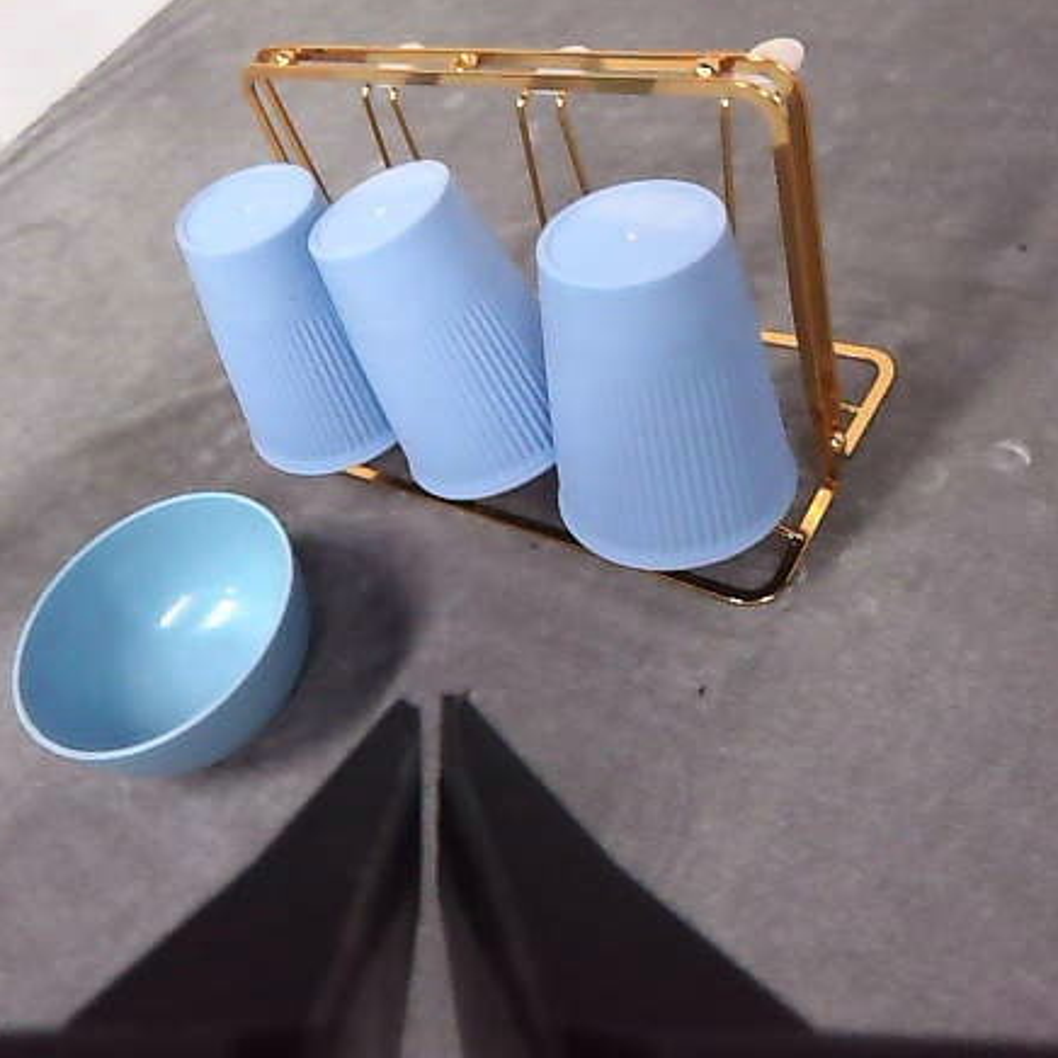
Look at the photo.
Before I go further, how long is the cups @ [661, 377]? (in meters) 0.12 meters
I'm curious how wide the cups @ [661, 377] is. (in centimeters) 7 centimeters
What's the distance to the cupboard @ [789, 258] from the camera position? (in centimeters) 34 centimeters
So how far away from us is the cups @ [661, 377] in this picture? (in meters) 0.32 meters
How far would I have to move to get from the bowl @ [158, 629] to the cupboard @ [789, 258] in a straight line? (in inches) 12 inches
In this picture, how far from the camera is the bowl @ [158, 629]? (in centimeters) 47 centimeters
